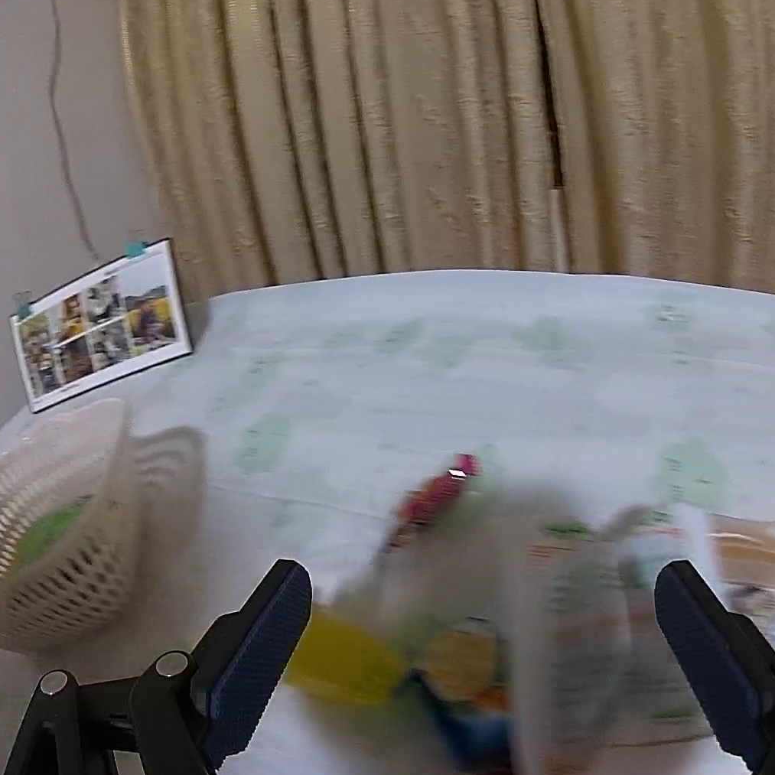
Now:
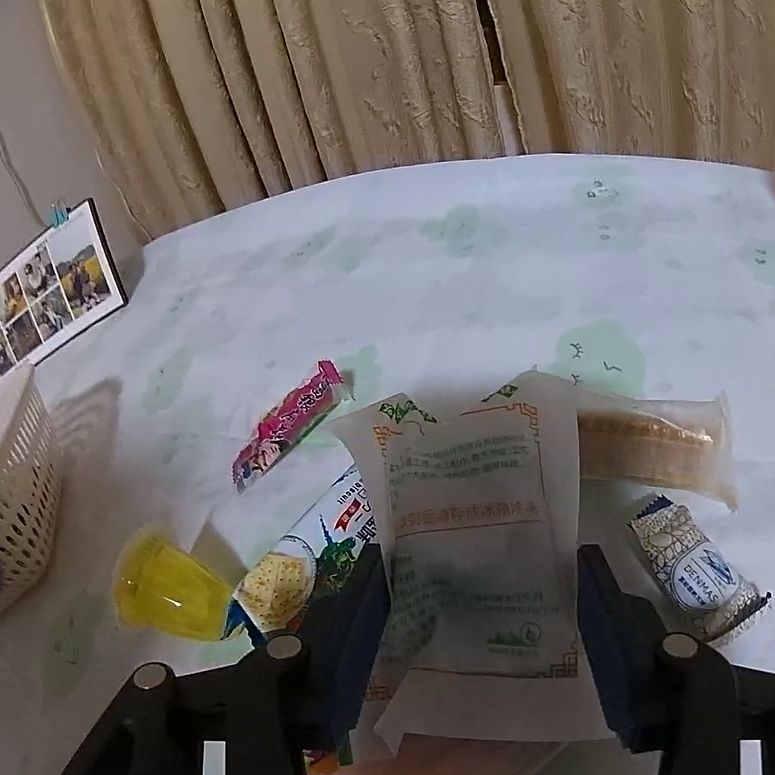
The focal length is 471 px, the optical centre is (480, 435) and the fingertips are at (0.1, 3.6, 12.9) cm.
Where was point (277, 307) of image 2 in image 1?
[382, 391]
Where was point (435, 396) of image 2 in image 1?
[560, 499]
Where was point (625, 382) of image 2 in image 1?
[714, 493]
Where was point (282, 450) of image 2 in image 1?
[420, 530]
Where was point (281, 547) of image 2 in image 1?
[464, 626]
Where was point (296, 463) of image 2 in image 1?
[435, 544]
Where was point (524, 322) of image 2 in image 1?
[624, 436]
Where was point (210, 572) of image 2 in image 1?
[374, 640]
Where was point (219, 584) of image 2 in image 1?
[386, 652]
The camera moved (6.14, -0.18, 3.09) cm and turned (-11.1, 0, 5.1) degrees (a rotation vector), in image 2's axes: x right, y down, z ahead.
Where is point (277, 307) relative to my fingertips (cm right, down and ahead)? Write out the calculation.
Match in image 1: (382, 391)
Lens distortion: too large to triangulate
Estimated depth ≈ 29.7 cm
Right of the camera ≈ -14.1 cm
Down from the camera ≈ -8.9 cm
From the fingertips = (right, down, depth) − fingertips = (-14.1, -8.9, 29.7) − (0.1, 3.6, 12.9) = (-14.2, -12.5, 16.8) cm
Between the fingers? no
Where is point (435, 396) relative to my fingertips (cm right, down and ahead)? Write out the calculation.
Match in image 1: (560, 499)
Lens distortion: small
Corrected for the turn = (560, 499) rotated by (11.1, 0, -5.1) degrees = (561, 400)
Parallax in x = 561 − 435 = 126 px
Pixels from centre = 561 − 480 = 81 px
Depth = (focal length × move right − pixels from centre × move ahead) ÷ parallax = (471 × 6.14 − 81 × 3.09) ÷ 126 = (2891.94 − 250.29) ÷ 126 = 2641.65 ÷ 126 = 21.0 cm
Right of the camera = (x − centre x) × depth ÷ focal length = (435 − 480) × 21.0 ÷ 471 = -2.0 cm
Down from the camera = (y − centre y) × depth ÷ focal length = (396 − 435) × 21.0 ÷ 471 = -1.7 cm
From the fingertips = (right, down, depth) − fingertips = (-2.0, -1.7, 21.0) − (0.1, 3.6, 12.9) = (-2.1, -5.3, 8.1) cm
Between the fingers? no
